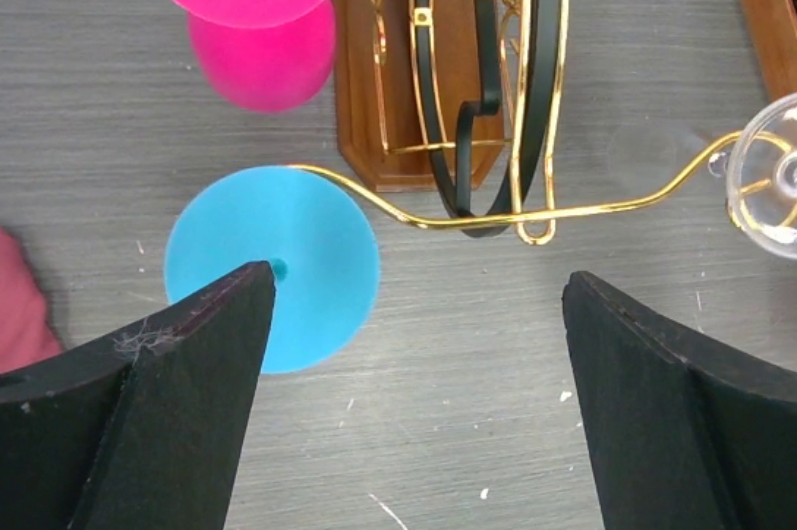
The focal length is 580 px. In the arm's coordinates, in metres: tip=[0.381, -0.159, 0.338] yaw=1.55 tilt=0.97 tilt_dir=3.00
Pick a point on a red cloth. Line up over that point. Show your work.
Red cloth: pixel (3, 333)
Spot straight below the gripper: (388, 271)
Error right in the picture ≈ -0.240 m
Error up in the picture ≈ -0.051 m
Picture right, in the arm's axes = (cos(yaw), sin(yaw)) = (cos(1.55), sin(1.55)) = (0.021, 1.000)
Picture up, in the arm's axes = (-sin(yaw), cos(yaw)) = (-1.000, 0.021)
Move = error right · picture right + error up · picture up = -0.240 · (0.021, 1.000) + (-0.051) · (-1.000, 0.021) = (0.046, -0.241) m
Target = tip + move = (0.381, -0.159) + (0.046, -0.241) = (0.427, -0.400) m
Distance to move = √(0.046² + (-0.241)²) = 0.245 m
Lined up already (within 0.02 m)? 0.245 ≥ 0.02, so no
